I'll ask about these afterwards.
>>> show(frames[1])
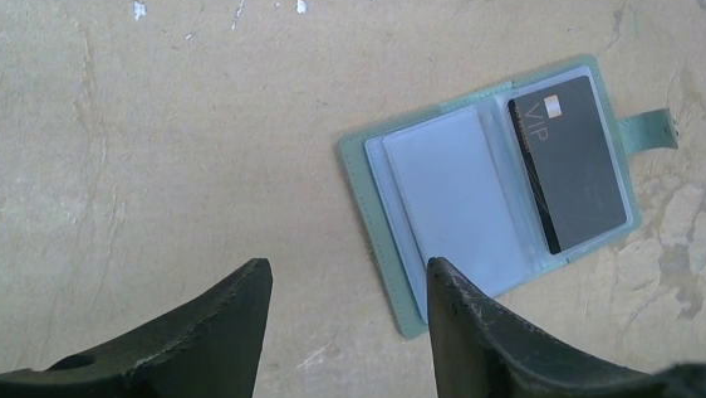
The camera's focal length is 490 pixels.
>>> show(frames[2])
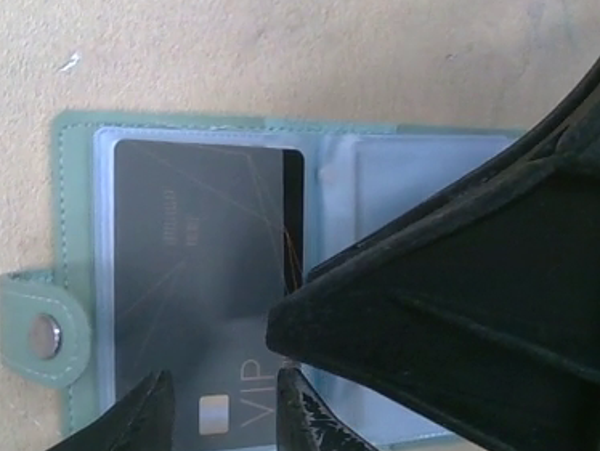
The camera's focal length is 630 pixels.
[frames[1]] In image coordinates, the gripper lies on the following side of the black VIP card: left.
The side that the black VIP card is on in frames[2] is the left.
